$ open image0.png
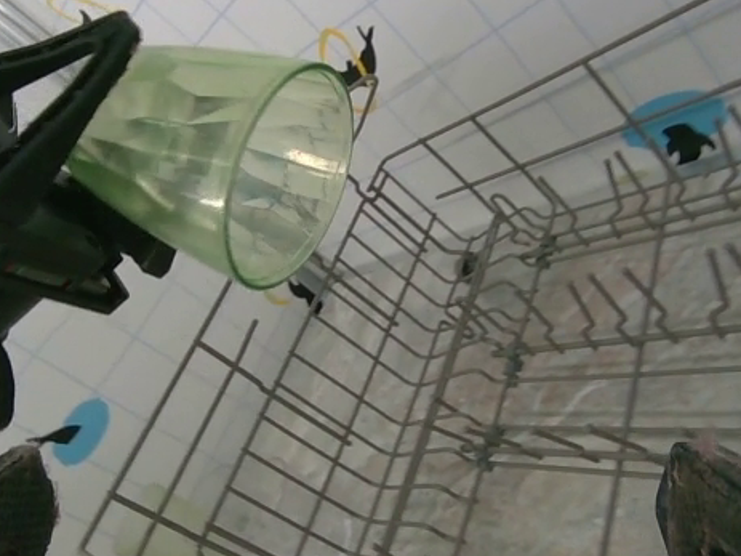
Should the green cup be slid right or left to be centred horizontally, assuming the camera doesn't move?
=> Right
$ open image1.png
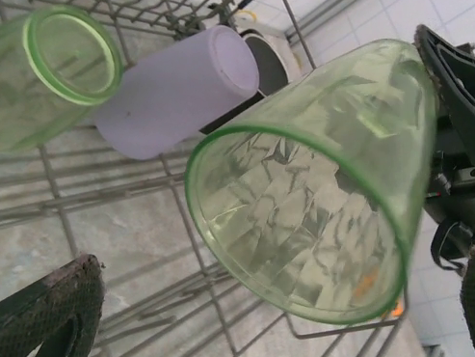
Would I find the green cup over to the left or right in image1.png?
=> Right
